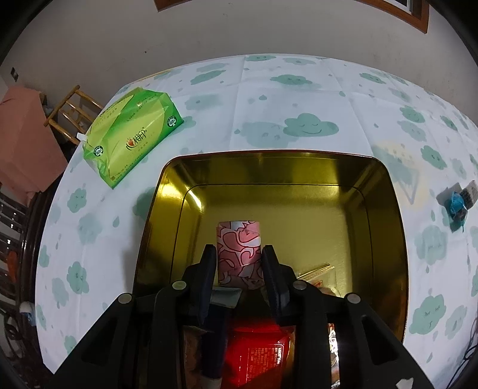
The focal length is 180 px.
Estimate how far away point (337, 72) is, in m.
0.25
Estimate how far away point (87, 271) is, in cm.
16.2
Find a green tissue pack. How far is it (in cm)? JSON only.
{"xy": [131, 138], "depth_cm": 18.4}
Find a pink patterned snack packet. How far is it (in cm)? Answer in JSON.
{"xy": [238, 236], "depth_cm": 12.5}
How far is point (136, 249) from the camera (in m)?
0.16
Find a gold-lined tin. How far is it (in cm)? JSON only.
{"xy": [269, 154], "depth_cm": 12.7}
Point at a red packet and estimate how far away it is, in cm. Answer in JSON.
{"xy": [257, 353], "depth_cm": 9.9}
